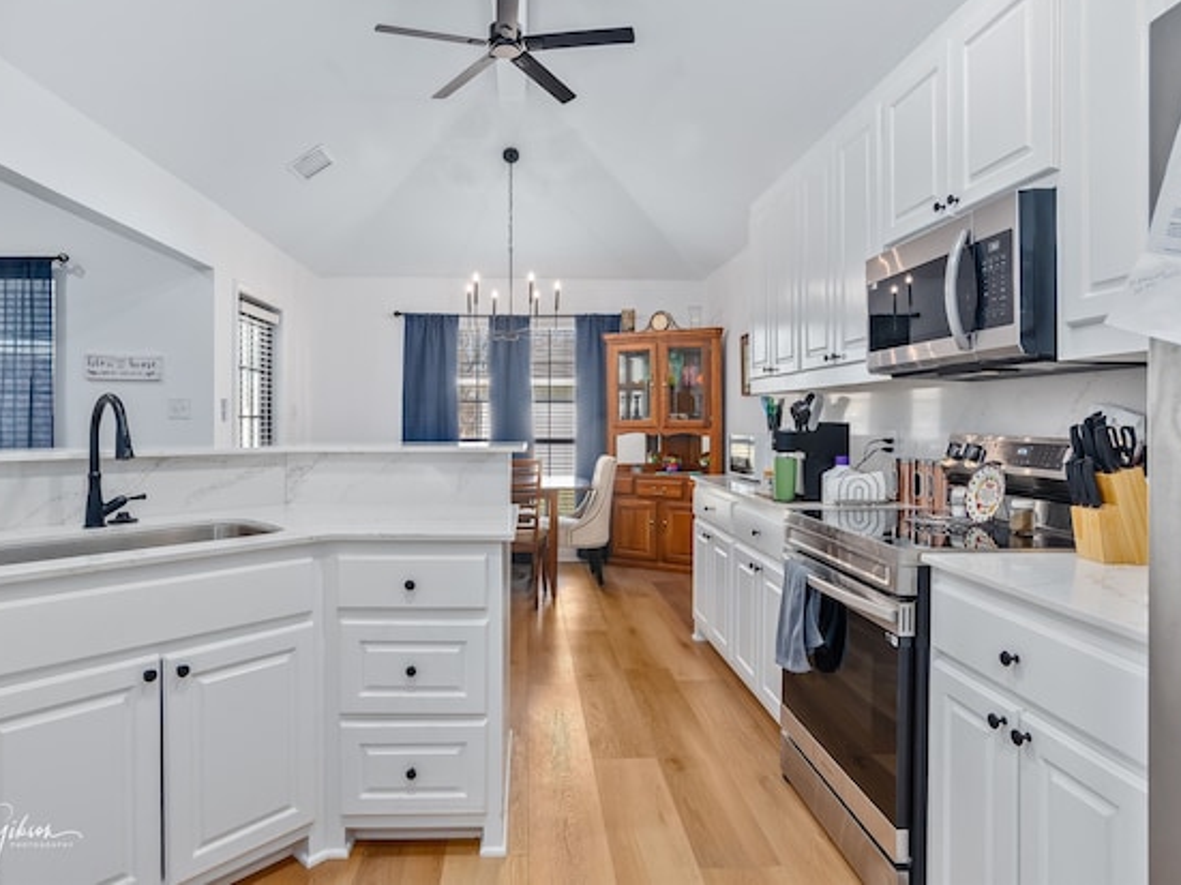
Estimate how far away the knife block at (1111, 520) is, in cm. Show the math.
Edges: (1123, 468), (1123, 565)
True span ≈ 21.1 cm
Apparent span = 565 - 468 = 97 px
Focal length ≈ 650 px
Distance from the camera = focal length × true span / apparent span = 650 × 21.1 / 97 = 141.4 cm
